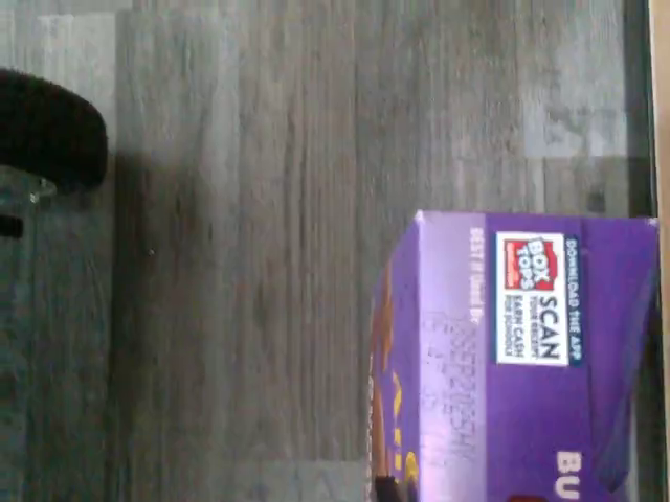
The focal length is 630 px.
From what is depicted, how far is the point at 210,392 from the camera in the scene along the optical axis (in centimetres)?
53.3

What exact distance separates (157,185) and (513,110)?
312 millimetres

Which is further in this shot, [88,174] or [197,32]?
[197,32]

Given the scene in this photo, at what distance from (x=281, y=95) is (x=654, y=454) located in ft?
1.363

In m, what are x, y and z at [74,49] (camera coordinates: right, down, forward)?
(-0.241, -0.191, 0.570)

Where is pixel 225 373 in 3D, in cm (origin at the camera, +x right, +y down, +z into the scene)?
(-10.0, 9.4, 53.4)

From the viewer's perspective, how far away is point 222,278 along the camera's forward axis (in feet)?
1.776

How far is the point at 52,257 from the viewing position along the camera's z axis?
1.823 ft

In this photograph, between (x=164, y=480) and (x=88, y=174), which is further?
(x=164, y=480)

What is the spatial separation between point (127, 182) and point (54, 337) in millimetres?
147

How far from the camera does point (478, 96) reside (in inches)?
21.13

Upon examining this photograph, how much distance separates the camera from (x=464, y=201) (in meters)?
0.530

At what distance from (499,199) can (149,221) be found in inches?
11.86

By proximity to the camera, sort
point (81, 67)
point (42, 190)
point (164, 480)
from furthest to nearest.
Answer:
point (81, 67), point (164, 480), point (42, 190)

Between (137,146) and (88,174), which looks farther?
(137,146)

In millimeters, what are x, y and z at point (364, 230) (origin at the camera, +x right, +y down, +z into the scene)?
(18, -27, 535)

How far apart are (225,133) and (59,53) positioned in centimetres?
17.1

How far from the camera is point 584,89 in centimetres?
53.0

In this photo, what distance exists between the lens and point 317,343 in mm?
529

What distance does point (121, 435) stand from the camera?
0.536 meters

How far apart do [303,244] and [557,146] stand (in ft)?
0.746

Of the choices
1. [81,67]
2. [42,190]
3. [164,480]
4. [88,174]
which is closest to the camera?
[88,174]

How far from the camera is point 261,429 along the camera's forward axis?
1.729 ft
